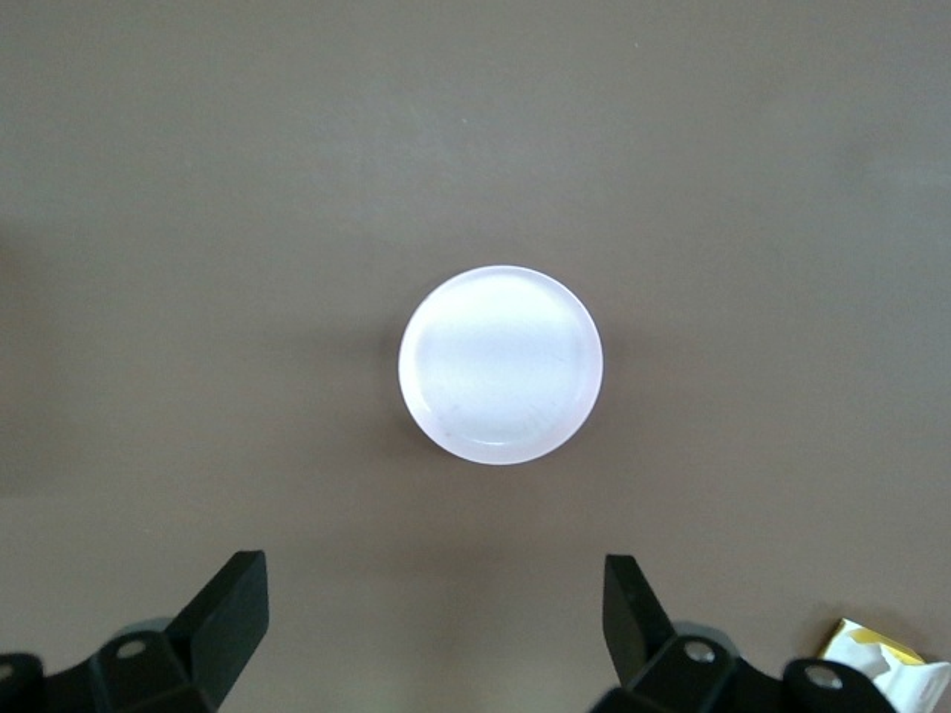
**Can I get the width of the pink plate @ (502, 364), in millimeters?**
Around 187 mm, I'd say.

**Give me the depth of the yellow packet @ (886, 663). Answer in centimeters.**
60.5 cm.

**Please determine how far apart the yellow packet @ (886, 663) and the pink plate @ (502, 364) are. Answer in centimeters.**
I'd say 52.3 cm.

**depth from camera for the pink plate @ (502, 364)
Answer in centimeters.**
Roughly 53.6 cm from the viewpoint.

